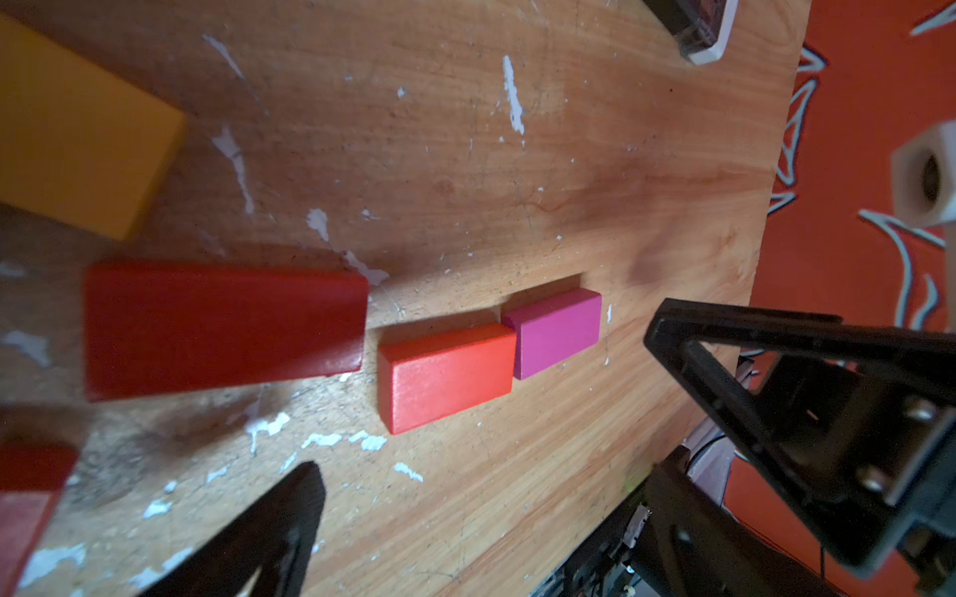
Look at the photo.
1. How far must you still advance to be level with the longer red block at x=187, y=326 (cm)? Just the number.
0.5
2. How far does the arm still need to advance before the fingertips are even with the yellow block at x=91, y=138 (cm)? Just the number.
0.8
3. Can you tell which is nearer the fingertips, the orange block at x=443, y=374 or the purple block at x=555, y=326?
orange block
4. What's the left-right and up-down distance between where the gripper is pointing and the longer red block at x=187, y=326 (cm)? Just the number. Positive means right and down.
(-7.1, -4.4)
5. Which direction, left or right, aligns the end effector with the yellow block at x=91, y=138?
left
